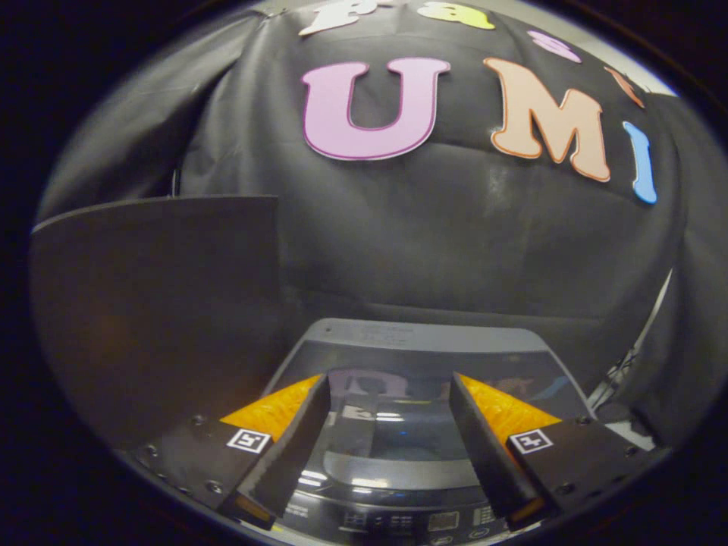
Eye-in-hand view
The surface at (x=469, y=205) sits 38.0 centimeters from the camera.
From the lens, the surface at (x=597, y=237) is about 34.1 centimeters away.
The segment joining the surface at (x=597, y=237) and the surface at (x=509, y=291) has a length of 25.3 centimeters.
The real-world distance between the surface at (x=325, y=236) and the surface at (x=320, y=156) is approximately 16.6 centimeters.
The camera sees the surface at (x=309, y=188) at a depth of 41.1 centimeters.
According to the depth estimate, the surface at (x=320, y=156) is 39.1 centimeters from the camera.
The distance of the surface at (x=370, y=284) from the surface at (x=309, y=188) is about 22.9 centimeters.
